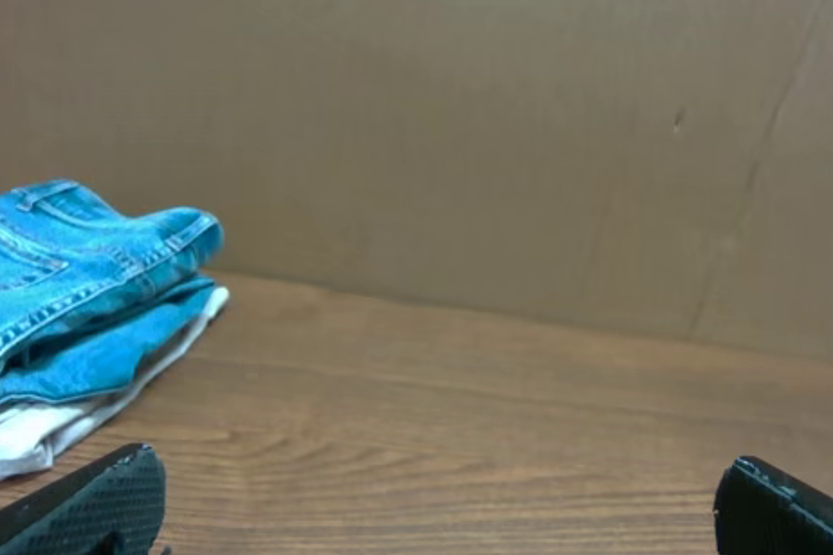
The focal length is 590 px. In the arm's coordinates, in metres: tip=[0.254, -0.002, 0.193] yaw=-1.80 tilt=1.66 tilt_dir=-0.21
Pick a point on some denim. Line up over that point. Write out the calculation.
Denim: at (33, 289)
Spot straight below the gripper: below the picture
Offset right in the picture ≈ -0.242 m
Offset up in the picture ≈ 0.262 m
Picture right, in the arm's axes = (cos(yaw), sin(yaw)) = (cos(-1.80), sin(-1.80)) = (-0.227, -0.974)
Picture up, in the arm's axes = (-sin(yaw), cos(yaw)) = (0.974, -0.227)
Move = offset right · picture right + offset up · picture up = -0.242 · (-0.227, -0.974) + 0.262 · (0.974, -0.227) = (0.310, 0.176) m
New position = tip + move = (0.254, -0.002) + (0.310, 0.176) = (0.564, 0.174) m
Distance to move = √(0.310² + 0.176²) = 0.356 m
Lined up before moving (within 0.02 m)? 0.356 ≥ 0.02, so no
